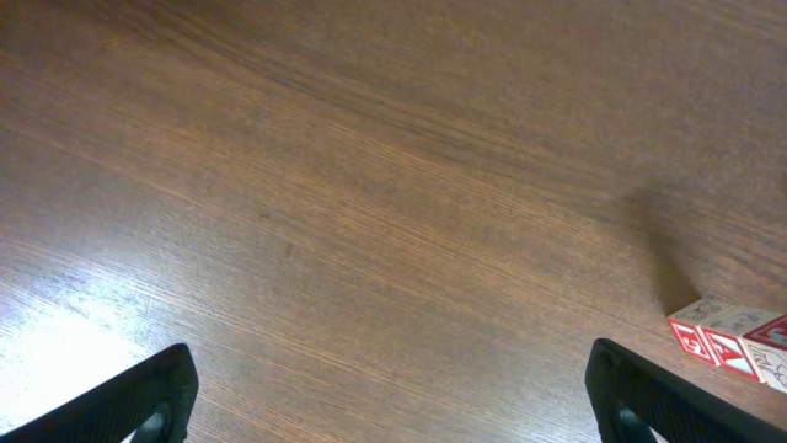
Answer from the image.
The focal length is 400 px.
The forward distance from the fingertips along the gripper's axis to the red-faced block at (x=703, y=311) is 147 mm.
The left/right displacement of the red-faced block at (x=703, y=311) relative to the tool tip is 214 mm to the right.
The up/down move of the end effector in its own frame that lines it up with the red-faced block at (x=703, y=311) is 103 mm down.
